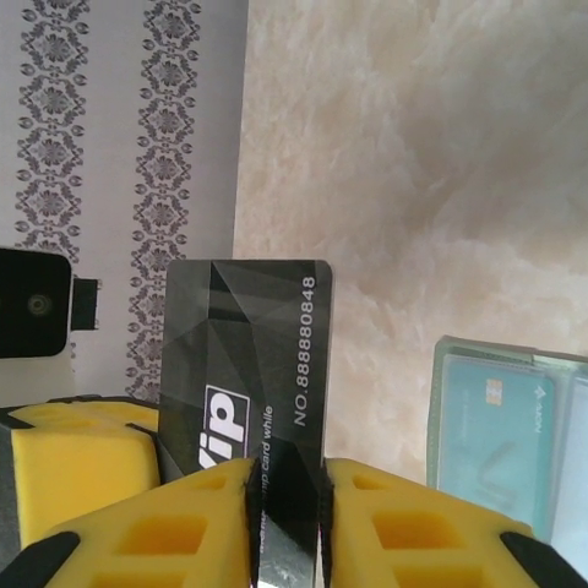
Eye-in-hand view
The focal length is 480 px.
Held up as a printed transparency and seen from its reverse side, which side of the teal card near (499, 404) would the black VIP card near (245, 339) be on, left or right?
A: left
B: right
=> B
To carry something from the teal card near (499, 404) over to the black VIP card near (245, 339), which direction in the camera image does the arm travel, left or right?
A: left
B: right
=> A
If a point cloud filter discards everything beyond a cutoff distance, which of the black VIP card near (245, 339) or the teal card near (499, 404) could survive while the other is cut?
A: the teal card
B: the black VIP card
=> B
